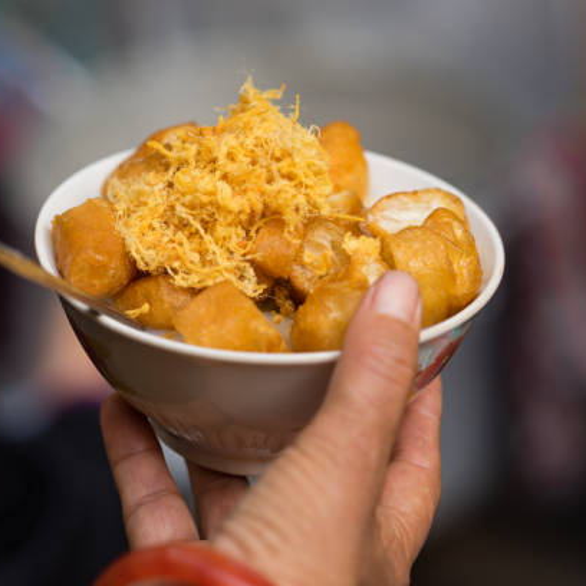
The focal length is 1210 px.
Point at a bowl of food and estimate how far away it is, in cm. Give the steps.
Pixel: (254, 270)
Endpoints: (65, 300), (496, 236)
Size in the image = √((496 − 65)² + (300 − 236)²) = 436 px
True size ≈ 11.9 cm
Distance = focal length × true size / size in the image = 1210 × 11.9 / 436 = 33.0 cm
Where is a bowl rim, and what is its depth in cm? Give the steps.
Pixel: (272, 356)
Endpoints: (43, 266), (500, 279)
Size in the image = √((500 − 43)² + (279 − 266)²) = 457 px
True size ≈ 12.0 cm
Distance = focal length × true size / size in the image = 1210 × 12.0 / 457 = 31.8 cm
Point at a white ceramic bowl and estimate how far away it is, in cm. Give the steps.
Pixel: (242, 384)
Endpoints: (104, 371), (487, 302)
Size in the image = √((487 − 104)² + (371 − 302)²) = 389 px
True size ≈ 10.3 cm
Distance = focal length × true size / size in the image = 1210 × 10.3 / 389 = 32.0 cm
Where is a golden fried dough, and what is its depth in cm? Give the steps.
Pixel: (227, 322)
Endpoints: (181, 309), (283, 339)
Size in the image = √((283 − 181)² + (339 − 309)²) = 106 px
True size ≈ 2.7 cm
Distance = focal length × true size / size in the image = 1210 × 2.7 / 106 = 30.8 cm
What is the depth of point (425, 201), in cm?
35.6
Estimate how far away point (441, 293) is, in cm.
32.1
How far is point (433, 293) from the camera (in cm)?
32.0
